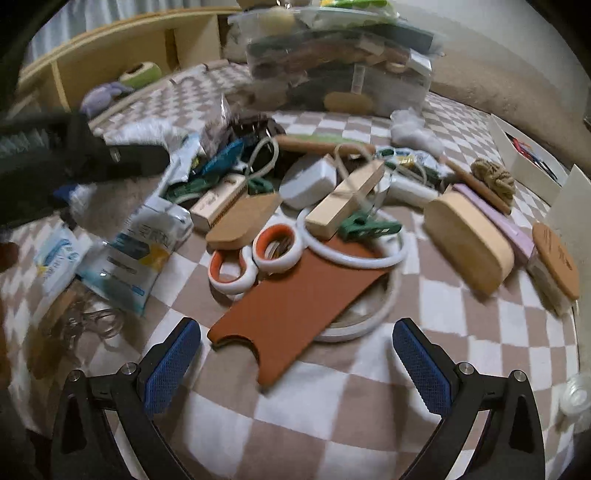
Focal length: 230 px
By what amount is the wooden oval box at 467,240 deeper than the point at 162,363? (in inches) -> 2.5 inches
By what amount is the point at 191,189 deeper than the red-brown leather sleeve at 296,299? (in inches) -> 2.1 inches
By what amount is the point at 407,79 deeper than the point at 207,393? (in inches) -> 6.9 inches
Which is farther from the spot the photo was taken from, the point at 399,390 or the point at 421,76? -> the point at 421,76
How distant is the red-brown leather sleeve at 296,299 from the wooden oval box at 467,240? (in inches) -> 5.1 inches
